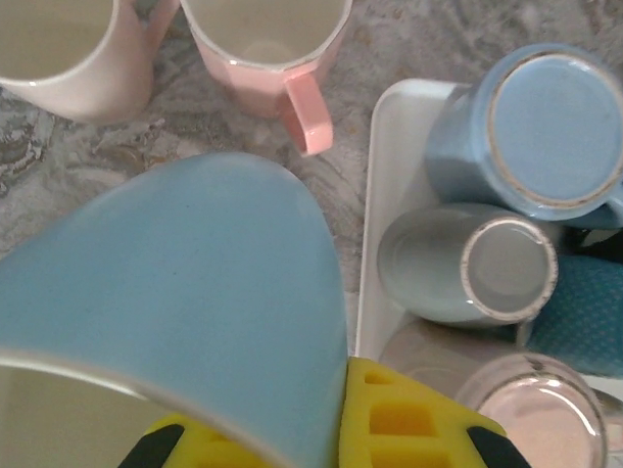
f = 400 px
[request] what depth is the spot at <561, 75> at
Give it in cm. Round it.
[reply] About 22 centimetres
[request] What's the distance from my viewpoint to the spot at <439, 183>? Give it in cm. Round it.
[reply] About 28 centimetres
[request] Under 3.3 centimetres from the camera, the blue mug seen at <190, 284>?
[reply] No
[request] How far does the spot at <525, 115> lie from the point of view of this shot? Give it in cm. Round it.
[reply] About 22 centimetres
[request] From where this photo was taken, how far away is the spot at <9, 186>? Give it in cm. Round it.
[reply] About 28 centimetres
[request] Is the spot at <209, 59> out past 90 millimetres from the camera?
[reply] Yes
